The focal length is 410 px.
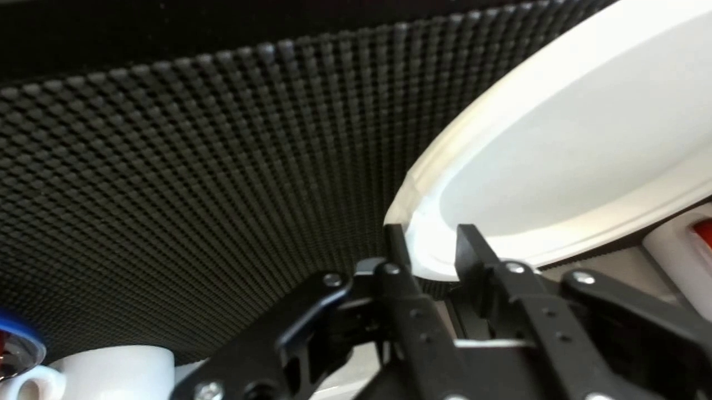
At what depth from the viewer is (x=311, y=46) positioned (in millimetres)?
111

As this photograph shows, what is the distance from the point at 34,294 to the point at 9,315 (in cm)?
2.3

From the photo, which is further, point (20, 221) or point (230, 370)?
point (20, 221)

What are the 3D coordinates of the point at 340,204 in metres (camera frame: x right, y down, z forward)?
(-0.009, 0.001, 0.189)

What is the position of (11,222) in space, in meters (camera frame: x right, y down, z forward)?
(-0.122, 0.007, 0.144)

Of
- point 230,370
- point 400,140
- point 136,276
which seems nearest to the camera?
point 230,370

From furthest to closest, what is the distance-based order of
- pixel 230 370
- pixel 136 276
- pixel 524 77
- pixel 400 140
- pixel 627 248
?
pixel 627 248, pixel 136 276, pixel 400 140, pixel 524 77, pixel 230 370

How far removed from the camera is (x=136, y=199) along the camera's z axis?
15.0cm

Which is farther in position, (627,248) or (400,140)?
(627,248)

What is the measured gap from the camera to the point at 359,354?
14.38 inches

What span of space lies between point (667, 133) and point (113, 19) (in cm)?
21.9

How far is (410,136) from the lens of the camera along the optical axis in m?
0.157

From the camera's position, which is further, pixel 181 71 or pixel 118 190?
pixel 118 190

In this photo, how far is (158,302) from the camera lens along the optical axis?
0.237 m

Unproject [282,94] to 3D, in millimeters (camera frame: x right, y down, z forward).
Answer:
(-23, -33, 124)

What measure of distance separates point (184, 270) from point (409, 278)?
0.448 ft

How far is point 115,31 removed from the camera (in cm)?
9.5

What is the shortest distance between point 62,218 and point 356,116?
0.113m

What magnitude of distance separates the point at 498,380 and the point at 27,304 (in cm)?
22.2

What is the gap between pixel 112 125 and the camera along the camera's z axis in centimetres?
11.9

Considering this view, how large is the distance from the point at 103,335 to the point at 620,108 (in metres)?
0.309

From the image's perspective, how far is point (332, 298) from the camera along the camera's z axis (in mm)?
111

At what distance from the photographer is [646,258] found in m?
0.401
